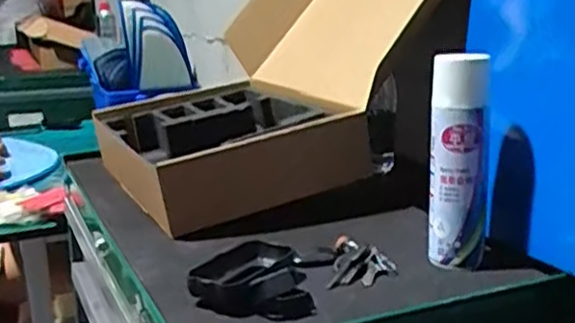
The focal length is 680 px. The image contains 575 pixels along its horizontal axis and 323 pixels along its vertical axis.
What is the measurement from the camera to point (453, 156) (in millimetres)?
614

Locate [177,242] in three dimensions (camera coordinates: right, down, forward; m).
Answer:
(-0.114, 0.084, 0.708)

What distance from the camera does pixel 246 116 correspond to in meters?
1.01

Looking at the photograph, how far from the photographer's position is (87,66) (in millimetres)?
2101

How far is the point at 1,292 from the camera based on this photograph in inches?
69.17

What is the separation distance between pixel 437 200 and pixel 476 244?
0.06 m

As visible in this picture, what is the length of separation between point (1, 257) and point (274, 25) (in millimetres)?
893

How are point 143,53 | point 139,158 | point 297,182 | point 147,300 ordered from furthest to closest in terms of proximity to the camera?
point 143,53
point 139,158
point 297,182
point 147,300

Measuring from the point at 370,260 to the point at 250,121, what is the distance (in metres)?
0.45

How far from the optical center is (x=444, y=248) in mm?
632

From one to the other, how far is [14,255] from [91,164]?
634mm

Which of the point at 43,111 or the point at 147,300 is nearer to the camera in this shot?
the point at 147,300

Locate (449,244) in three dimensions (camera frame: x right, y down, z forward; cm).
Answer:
(14.9, 7.7, 63.0)

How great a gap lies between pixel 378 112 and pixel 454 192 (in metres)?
0.30

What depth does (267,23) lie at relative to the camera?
1104 millimetres

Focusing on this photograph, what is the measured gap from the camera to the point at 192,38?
1.81m

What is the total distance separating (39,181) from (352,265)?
1137mm

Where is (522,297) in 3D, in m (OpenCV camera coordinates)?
(0.200, 0.116, 0.582)

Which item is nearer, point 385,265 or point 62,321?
point 385,265

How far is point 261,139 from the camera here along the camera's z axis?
2.496ft

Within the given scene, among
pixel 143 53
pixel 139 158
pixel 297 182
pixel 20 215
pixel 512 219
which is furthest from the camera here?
pixel 143 53

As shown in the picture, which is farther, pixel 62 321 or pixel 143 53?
pixel 62 321

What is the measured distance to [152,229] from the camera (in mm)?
767
